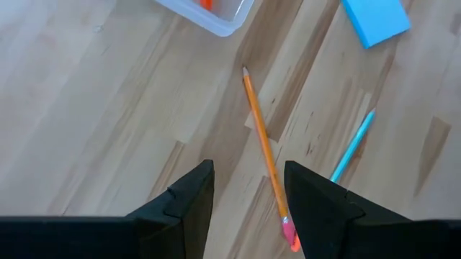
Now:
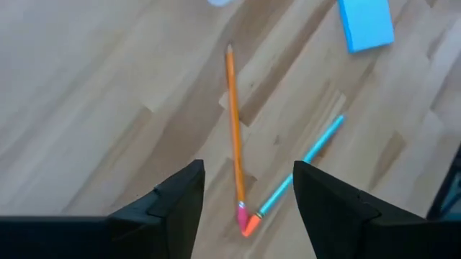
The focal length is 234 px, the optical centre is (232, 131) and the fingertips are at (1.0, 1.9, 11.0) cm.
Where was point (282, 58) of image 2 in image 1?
[297, 69]
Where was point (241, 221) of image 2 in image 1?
[288, 235]
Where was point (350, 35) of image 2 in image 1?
[362, 31]
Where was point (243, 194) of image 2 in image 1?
[285, 209]
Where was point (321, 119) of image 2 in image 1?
[350, 120]
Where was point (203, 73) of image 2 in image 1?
[225, 100]
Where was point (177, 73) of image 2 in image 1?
[201, 105]
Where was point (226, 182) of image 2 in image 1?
[266, 199]
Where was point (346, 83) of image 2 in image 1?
[368, 79]
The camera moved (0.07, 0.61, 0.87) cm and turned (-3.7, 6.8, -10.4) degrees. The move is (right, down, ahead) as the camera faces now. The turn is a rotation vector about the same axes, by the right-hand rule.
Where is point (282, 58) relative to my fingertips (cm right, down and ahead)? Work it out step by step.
Match in image 1: (297, 69)
Lens distortion: small
Corrected for the turn = (297, 69) rotated by (3.7, -6.8, 10.4) degrees = (280, 65)
Shift in y = 65 - 58 = 7 px, too small to triangulate
Estimated depth: about 27.2 cm
Right of the camera = (x - centre x) * depth / focal length = (282 - 232) * 27.2 / 234 = 5.8 cm
Down from the camera = (y - centre y) * depth / focal length = (58 - 131) * 27.2 / 234 = -8.5 cm
From the fingertips = (right, down, depth) - fingertips = (5.8, -8.5, 27.2) - (1.0, 1.9, 11.0) = (4.8, -10.4, 16.2) cm
If I closed now, would that point be between the fingertips? no
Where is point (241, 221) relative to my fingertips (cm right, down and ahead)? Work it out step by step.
Match in image 1: (288, 235)
Lens distortion: small
Corrected for the turn = (288, 235) rotated by (3.7, -6.8, 10.4) degrees = (241, 221)
Shift in x = 241 - 241 = 0 px, too small to triangulate
Estimated depth: about 25.6 cm
Right of the camera = (x - centre x) * depth / focal length = (241 - 232) * 25.6 / 234 = 1.0 cm
Down from the camera = (y - centre y) * depth / focal length = (221 - 131) * 25.6 / 234 = 9.8 cm
From the fingertips = (right, down, depth) - fingertips = (1.0, 9.8, 25.6) - (1.0, 1.9, 11.0) = (0.0, 7.9, 14.6) cm
If I closed now, would that point be between the fingertips? no
